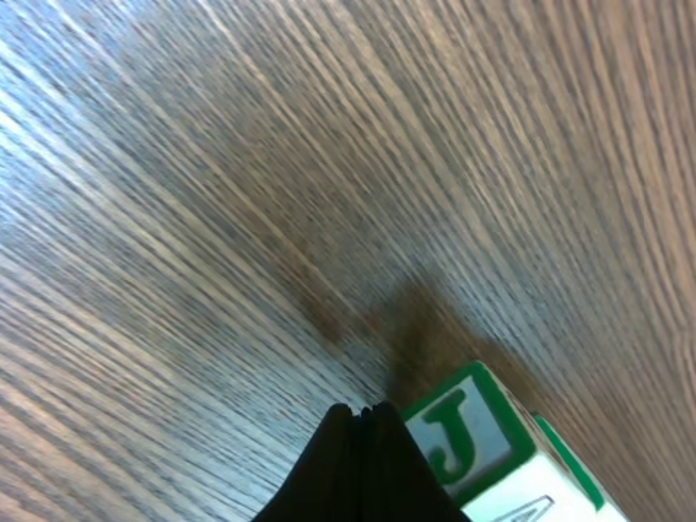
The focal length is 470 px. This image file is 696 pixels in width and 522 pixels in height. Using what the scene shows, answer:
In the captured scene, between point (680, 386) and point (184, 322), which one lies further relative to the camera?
point (680, 386)

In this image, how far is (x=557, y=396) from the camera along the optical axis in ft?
0.413

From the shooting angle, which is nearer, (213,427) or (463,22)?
(463,22)

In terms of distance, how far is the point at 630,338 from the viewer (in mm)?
121

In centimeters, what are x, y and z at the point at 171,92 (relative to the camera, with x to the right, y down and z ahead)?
(-2.8, -2.7, 7.6)

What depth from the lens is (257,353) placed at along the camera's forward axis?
0.331ft

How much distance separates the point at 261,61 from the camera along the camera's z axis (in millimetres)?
76

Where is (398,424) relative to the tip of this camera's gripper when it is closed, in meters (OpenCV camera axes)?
(0.006, -0.006, -0.014)

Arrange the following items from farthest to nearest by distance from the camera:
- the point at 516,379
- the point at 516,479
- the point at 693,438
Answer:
1. the point at 693,438
2. the point at 516,379
3. the point at 516,479

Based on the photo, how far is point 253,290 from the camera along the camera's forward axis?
0.094 meters

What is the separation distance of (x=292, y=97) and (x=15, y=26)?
40mm

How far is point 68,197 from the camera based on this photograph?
0.080 metres

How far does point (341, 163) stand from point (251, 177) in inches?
0.64

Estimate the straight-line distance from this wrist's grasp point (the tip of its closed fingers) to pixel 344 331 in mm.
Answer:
20

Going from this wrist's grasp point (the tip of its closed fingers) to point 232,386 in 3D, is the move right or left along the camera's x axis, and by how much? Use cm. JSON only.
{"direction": "left", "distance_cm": 2.8}

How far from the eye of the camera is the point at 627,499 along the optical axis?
0.513ft

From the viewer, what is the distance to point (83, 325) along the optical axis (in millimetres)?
91

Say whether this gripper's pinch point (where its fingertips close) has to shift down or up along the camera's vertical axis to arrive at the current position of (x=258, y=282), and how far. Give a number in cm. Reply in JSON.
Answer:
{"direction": "up", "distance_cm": 3.0}

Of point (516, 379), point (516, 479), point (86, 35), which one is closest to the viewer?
point (86, 35)

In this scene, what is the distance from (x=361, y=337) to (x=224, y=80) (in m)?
0.058

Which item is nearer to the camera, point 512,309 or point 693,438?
point 512,309

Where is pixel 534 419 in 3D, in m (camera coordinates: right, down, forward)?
(0.048, 0.041, 0.118)

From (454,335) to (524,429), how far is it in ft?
0.083

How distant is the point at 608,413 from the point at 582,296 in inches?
1.84

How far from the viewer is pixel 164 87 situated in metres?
0.075

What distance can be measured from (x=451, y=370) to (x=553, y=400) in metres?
0.035

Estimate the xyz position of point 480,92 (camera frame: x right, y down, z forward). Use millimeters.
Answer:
(24, -31, 85)
